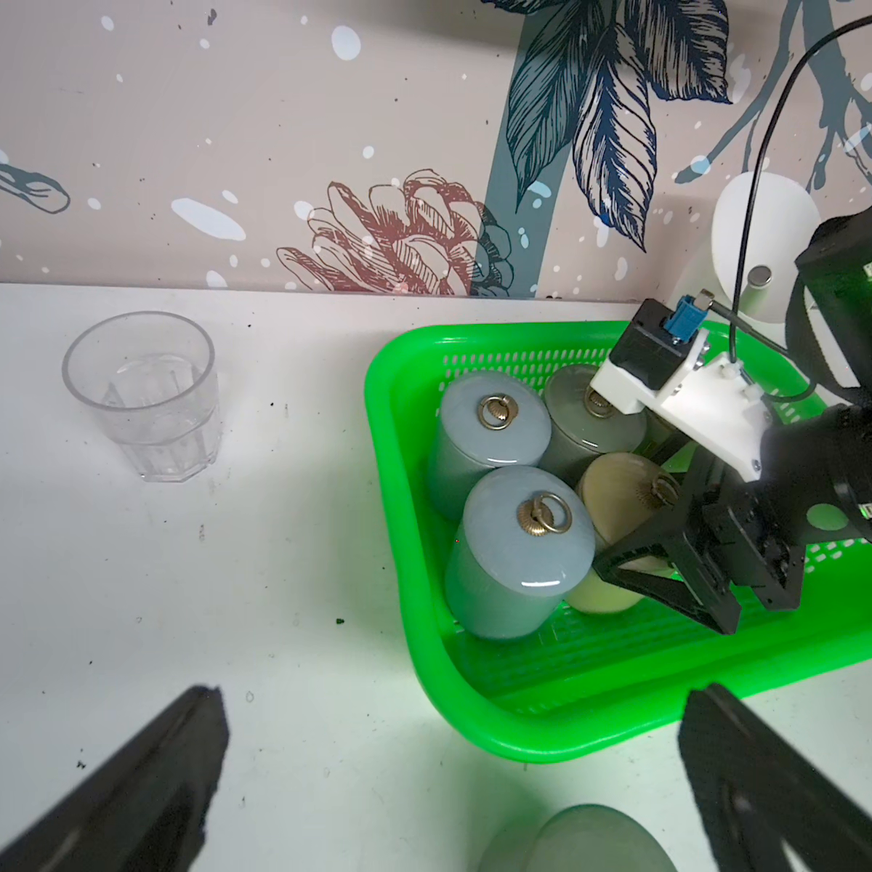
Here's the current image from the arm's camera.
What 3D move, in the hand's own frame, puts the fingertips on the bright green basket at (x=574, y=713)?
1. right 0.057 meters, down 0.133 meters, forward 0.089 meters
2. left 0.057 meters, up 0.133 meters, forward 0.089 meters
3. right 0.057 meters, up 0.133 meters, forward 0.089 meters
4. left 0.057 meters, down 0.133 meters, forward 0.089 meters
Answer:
1.
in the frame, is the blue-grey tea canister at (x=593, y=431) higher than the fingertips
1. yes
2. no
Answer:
1.
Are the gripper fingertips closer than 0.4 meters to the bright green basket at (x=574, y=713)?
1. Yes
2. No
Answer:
1.
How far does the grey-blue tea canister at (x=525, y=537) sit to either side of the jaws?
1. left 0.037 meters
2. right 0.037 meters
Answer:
2.
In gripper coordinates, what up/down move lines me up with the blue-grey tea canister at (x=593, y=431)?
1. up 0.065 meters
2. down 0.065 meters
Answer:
2.
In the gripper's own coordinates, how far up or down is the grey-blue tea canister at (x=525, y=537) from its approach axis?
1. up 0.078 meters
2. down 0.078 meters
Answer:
2.
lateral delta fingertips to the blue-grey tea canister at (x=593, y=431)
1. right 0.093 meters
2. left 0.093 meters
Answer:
1.
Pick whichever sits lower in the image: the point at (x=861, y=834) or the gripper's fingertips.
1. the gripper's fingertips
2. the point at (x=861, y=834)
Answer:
2.
